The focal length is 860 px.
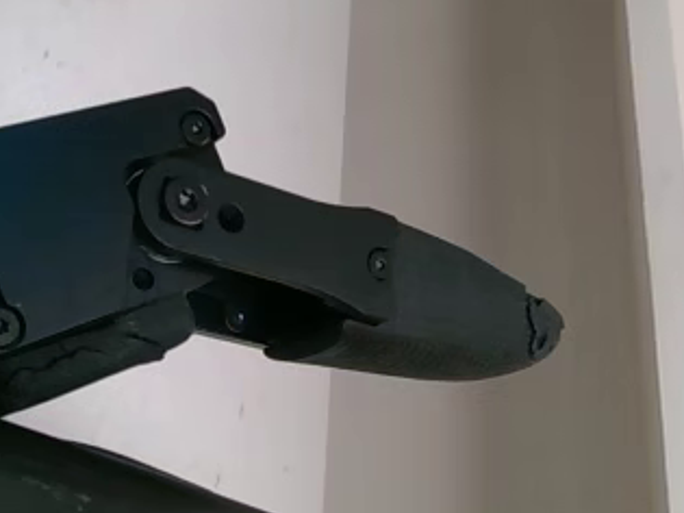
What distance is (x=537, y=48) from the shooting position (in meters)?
0.832

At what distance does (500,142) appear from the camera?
796 mm

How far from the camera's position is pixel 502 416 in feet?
2.263

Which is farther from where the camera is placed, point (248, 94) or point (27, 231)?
point (248, 94)

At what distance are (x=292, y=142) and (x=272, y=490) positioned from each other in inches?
9.62

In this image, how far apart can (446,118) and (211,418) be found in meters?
0.437

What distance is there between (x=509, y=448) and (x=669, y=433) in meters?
0.134

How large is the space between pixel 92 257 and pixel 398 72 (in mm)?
755

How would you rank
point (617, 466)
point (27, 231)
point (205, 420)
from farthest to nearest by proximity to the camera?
point (617, 466), point (205, 420), point (27, 231)

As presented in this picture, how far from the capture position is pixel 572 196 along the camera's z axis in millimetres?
775

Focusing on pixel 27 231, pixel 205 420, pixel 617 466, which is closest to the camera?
pixel 27 231

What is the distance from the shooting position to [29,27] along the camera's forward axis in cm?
30.5

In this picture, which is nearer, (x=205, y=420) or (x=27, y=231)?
(x=27, y=231)

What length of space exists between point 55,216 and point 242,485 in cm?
44.2

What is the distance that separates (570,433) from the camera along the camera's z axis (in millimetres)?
678

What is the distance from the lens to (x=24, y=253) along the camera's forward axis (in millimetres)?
74

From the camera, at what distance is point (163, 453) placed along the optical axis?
0.398 m

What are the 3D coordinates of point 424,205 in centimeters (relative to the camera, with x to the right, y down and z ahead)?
(7.1, -4.4, 76.9)

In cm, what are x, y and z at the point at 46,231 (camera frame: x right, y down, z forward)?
(-2.7, -0.2, 7.6)

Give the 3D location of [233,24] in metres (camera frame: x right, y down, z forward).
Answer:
(-0.065, -0.137, 0.512)

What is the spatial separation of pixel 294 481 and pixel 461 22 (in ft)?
1.540

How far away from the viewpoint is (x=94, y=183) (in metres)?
0.080

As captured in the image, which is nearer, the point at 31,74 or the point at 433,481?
the point at 31,74
